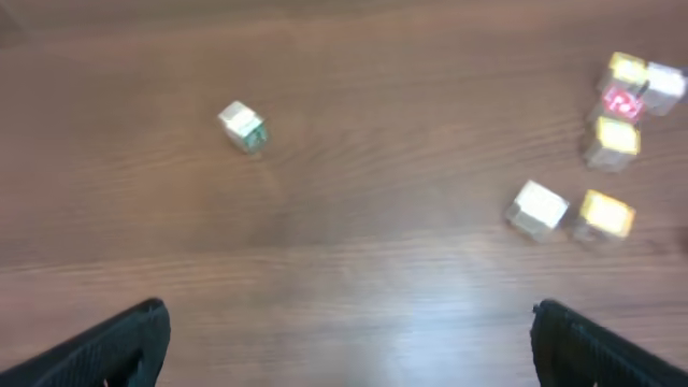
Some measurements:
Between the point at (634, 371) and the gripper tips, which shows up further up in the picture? the gripper tips
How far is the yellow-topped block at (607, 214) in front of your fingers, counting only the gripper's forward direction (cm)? 17.8cm
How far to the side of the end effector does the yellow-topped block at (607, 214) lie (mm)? right: 216mm
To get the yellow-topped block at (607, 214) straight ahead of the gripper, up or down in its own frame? down
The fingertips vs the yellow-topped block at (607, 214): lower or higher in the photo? lower
